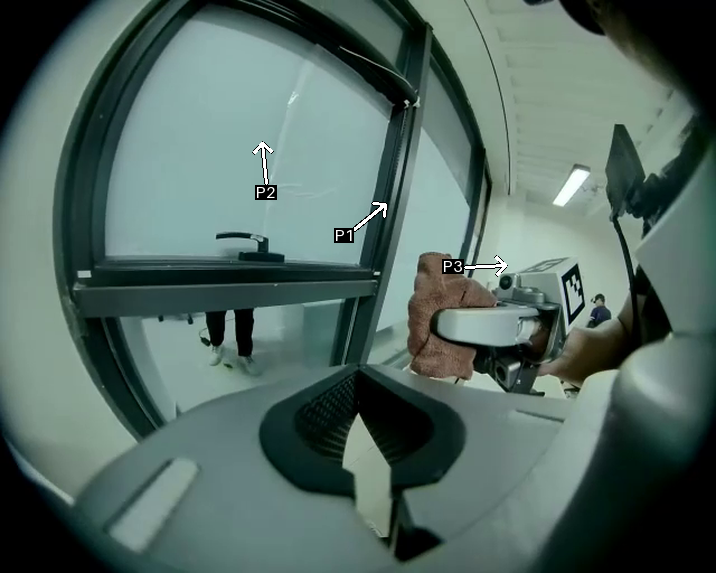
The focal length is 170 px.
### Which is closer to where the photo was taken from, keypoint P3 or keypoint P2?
keypoint P2

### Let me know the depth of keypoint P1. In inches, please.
23.9

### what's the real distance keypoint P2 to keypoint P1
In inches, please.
17.8

